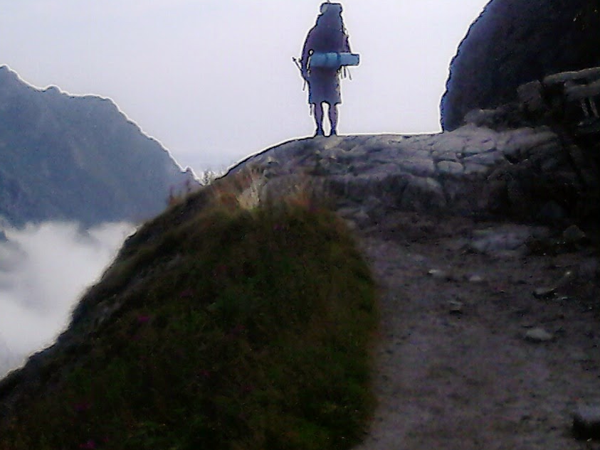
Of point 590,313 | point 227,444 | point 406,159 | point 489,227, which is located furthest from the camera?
point 406,159

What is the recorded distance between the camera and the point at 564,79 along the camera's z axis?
2024cm

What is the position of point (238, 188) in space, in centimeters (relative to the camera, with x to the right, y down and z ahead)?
(-133, -78, 1952)

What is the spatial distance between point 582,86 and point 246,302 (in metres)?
10.4

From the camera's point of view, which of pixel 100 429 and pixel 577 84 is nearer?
pixel 100 429

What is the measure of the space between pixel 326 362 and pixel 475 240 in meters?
6.66

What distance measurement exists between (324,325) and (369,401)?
1.69 m

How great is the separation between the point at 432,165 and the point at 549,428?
34.1 ft

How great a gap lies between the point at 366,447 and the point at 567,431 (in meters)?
1.87

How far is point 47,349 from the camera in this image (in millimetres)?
18120

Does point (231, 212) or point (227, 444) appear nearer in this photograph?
point (227, 444)

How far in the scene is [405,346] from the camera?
39.3ft

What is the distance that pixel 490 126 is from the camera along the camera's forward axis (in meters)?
22.2

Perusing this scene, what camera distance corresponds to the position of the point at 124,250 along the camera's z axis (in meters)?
22.0

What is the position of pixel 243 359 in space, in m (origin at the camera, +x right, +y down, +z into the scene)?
(-0.63, 1.44, 10.13)

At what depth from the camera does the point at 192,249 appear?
1669cm

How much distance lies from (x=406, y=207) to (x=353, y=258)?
3.58 meters

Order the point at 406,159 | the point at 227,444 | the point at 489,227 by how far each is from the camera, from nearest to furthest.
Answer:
1. the point at 227,444
2. the point at 489,227
3. the point at 406,159

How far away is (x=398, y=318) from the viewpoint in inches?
515

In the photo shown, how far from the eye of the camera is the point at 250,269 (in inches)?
545

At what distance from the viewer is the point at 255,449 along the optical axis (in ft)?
27.0

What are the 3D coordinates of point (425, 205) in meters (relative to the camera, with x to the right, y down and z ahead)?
(2.38, -0.41, 18.04)
